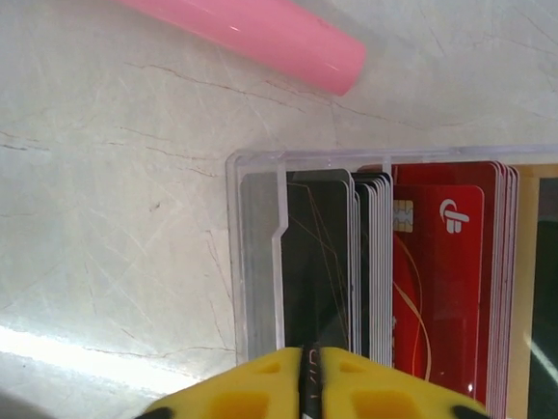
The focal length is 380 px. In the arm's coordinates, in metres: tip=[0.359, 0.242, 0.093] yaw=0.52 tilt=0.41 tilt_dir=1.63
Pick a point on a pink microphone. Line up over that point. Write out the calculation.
Pink microphone: pixel (260, 25)
Where the gripper would land: (275, 288)
Gap right in the picture ≈ -0.006 m
Gap up in the picture ≈ 0.102 m
Picture right, in the arm's axes = (cos(yaw), sin(yaw)) = (cos(0.52), sin(0.52)) = (0.868, 0.497)
Picture up, in the arm's axes = (-sin(yaw), cos(yaw)) = (-0.497, 0.868)
Move = gap right × picture right + gap up × picture up = -0.006 × (0.868, 0.497) + 0.102 × (-0.497, 0.868) = (-0.056, 0.086) m
New position = tip + move = (0.359, 0.242) + (-0.056, 0.086) = (0.303, 0.328) m
Length of the move = √((-0.056)² + 0.086²) = 0.103 m
Lined up before the move (within 0.02 m)? 0.103 ≥ 0.02, so no
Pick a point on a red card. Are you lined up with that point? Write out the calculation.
Red card: pixel (408, 172)
Where the gripper would land: (275, 288)
Gap right in the picture ≈ 0.039 m
Gap up in the picture ≈ 0.048 m
Picture right, in the arm's axes = (cos(yaw), sin(yaw)) = (cos(0.52), sin(0.52)) = (0.868, 0.497)
Picture up, in the arm's axes = (-sin(yaw), cos(yaw)) = (-0.497, 0.868)
Move = gap right × picture right + gap up × picture up = 0.039 × (0.868, 0.497) + 0.048 × (-0.497, 0.868) = (0.010, 0.061) m
New position = tip + move = (0.359, 0.242) + (0.010, 0.061) = (0.369, 0.303) m
Length of the move = √(0.010² + 0.061²) = 0.062 m
Lined up (within 0.02 m)? 0.062 ≥ 0.02, so no
